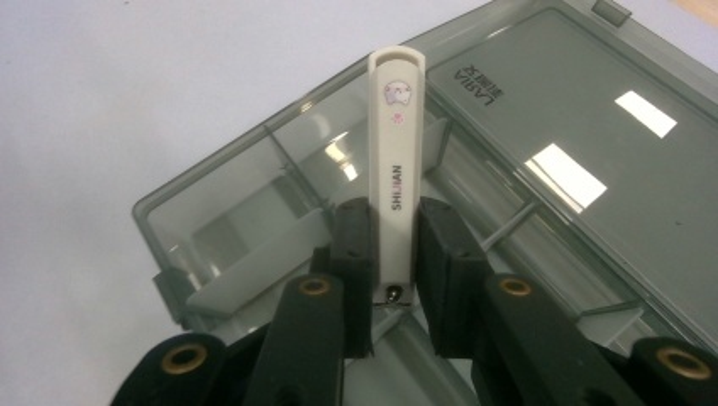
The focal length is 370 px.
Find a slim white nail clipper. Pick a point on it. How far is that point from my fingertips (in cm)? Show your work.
Where the fingertips would meet: pixel (387, 224), depth ≈ 11.2 cm
Slim white nail clipper: pixel (397, 63), depth ≈ 7.9 cm
Forward = object depth - fingertip depth = 7.9 - 11.2 = -3.3 cm
Right of the fingertips ≈ 0.0 cm
Down from the fingertips ≈ -3.7 cm
Straight-line distance = √(forward² + right² + down²) = √((-3.3)² + 0.0² + (-3.7)²) = 5.0 cm
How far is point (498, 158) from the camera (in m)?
0.168
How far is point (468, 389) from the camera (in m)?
0.150
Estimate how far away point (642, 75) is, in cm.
19.9
